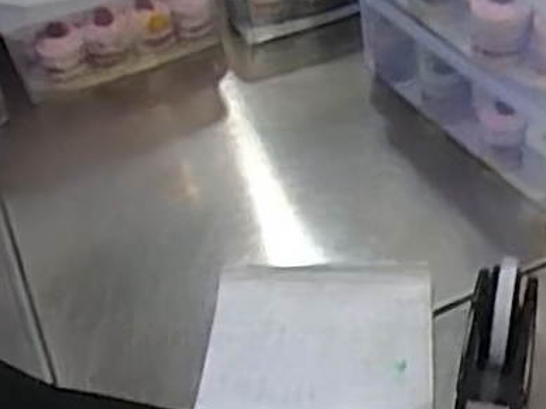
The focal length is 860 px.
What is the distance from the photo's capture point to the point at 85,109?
3.685ft

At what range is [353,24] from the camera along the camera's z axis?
1.14 meters

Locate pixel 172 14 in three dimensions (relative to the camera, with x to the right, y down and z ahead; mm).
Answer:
(-126, -240, 1091)

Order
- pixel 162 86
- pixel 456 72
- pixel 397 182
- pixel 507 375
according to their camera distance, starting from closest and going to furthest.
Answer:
pixel 507 375 → pixel 456 72 → pixel 397 182 → pixel 162 86

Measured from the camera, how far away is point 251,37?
1142 mm

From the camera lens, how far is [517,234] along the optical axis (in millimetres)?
864

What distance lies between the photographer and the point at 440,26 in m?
0.89

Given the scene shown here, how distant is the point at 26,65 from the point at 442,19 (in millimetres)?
516

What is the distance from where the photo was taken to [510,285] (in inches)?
27.68

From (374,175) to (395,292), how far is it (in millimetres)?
255

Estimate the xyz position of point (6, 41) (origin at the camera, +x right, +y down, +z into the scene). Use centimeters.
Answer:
(-31.8, -19.5, 104.7)

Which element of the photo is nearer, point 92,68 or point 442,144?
point 442,144

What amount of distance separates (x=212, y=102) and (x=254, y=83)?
0.195 feet

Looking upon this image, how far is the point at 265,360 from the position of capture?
2.533 ft

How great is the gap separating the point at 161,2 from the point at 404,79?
323mm

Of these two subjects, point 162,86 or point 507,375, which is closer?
point 507,375

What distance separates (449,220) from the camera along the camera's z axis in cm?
94.3

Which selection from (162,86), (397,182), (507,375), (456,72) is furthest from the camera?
(162,86)

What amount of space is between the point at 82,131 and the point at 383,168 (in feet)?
1.31

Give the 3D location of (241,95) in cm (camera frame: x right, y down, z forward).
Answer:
(-3.9, -14.0, 110.0)

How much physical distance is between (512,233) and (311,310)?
9.23 inches

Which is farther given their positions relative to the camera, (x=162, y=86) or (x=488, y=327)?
(x=162, y=86)

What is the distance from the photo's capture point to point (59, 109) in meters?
1.12
